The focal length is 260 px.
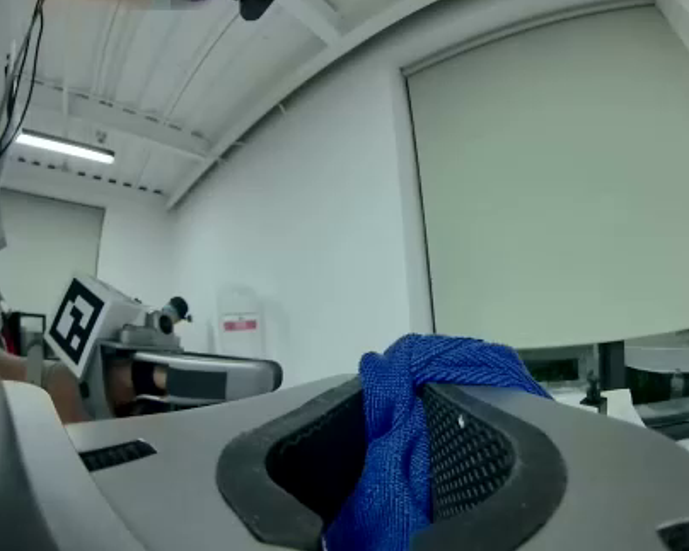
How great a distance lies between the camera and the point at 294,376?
5.030 ft

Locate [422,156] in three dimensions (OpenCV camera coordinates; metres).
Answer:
(0.384, -0.608, 1.182)

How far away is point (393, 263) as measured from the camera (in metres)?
1.083

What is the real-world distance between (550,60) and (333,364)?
1.856 metres

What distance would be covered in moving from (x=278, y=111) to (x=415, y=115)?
120.7cm

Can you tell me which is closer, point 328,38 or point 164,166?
point 328,38

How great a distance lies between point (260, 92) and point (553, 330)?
2.490 meters

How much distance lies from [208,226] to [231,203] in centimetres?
55.5

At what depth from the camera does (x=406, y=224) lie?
1.075 metres

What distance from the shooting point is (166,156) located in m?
2.648

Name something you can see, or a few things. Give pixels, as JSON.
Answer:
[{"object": "blue cloth", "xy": [408, 471]}]

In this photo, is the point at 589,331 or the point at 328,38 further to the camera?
the point at 328,38

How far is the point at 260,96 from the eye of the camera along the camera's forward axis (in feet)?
6.037

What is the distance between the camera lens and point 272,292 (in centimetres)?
170.6

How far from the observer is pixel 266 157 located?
6.180 feet

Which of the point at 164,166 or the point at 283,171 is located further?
the point at 164,166

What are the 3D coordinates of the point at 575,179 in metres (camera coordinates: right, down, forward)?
(0.891, -0.362, 0.718)

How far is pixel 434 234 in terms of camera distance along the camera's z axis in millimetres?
1130
